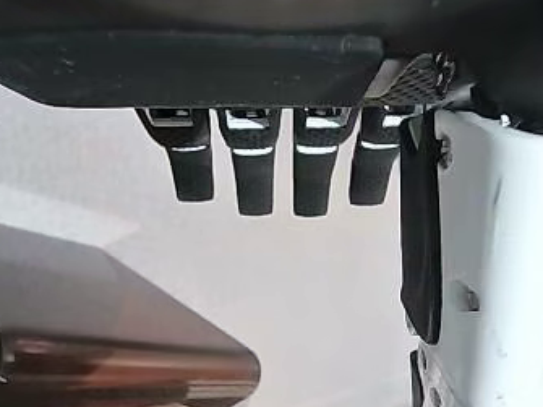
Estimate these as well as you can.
Q1. If you stretched a string from the spot at pixel (393, 334) straight to the spot at pixel (232, 281), how long would it be? No need to be exact.
A1. 61cm

Q2. Which one is more distant from the lens: the spot at pixel (62, 308) or the spot at pixel (232, 281)?
A2. the spot at pixel (232, 281)

Q3. Give me the depth of the spot at pixel (73, 179). No need to be exact.
A3. 67cm

Q4. How far does the spot at pixel (208, 355) lie from the point of view of this shot? No need to be exact.
A4. 45cm

Q5. How far is the spot at pixel (373, 373) from where the picture was taken? No need to be exact.
A5. 129cm

Q6. the depth at the spot at pixel (393, 334)? No need to be exact.
A6. 133cm

